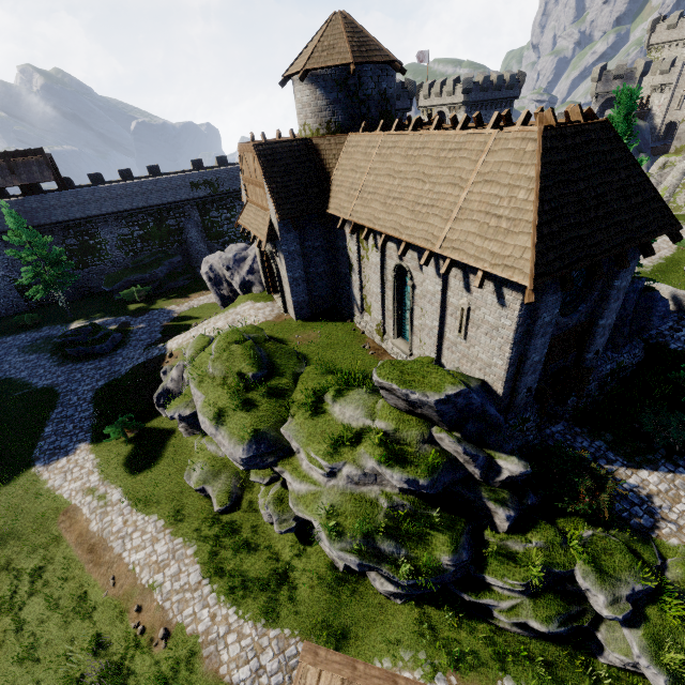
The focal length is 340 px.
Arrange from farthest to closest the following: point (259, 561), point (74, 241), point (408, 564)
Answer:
point (74, 241) > point (259, 561) > point (408, 564)

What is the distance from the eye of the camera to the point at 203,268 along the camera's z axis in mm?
25719

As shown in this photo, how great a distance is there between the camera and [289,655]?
35.7 feet

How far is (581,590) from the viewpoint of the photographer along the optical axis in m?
9.98

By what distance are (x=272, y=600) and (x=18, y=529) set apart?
43.5 ft

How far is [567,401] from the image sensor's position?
14023 mm

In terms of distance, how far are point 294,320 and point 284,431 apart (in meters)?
8.49

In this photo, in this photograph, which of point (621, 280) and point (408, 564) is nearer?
point (408, 564)

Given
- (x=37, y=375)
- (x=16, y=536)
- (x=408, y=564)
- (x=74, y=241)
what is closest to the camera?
(x=408, y=564)

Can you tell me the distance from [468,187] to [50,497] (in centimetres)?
2282

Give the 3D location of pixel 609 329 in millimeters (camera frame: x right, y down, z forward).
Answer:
(9996, -501, 12820)

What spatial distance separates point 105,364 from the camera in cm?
2511

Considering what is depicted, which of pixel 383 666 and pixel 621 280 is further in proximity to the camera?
pixel 621 280

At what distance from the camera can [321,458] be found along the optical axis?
1144cm

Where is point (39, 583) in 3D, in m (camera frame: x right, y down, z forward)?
(-12.69, 10.09, 14.32)

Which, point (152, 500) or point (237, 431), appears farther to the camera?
point (152, 500)

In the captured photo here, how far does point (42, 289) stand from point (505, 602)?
129 feet

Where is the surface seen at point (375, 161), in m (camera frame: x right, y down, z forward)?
(1.42, -7.91, 14.93)

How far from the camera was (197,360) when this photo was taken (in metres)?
16.7

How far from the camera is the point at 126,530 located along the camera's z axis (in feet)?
48.1

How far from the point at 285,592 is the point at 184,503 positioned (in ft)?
20.5

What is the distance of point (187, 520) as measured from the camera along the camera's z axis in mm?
14734

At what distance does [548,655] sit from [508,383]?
317 inches
